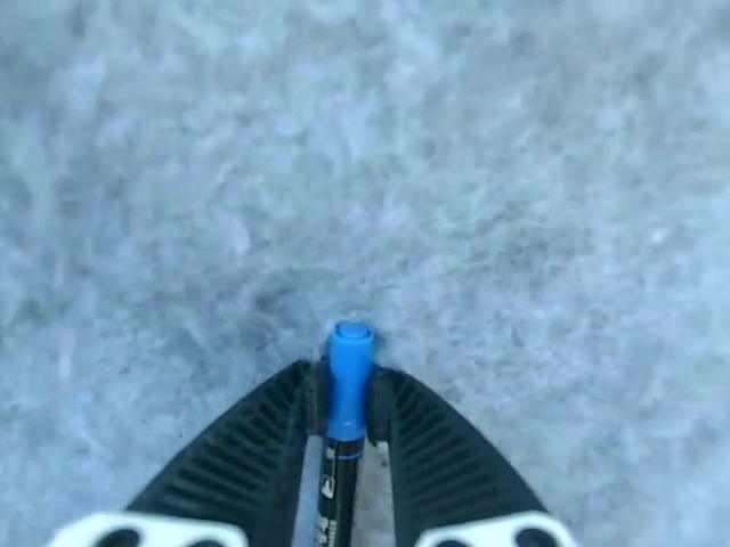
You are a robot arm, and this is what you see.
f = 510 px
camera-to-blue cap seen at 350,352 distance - 11.4 cm
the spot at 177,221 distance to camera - 11.2 cm
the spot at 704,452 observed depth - 13.0 cm
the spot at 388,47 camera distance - 9.7 cm
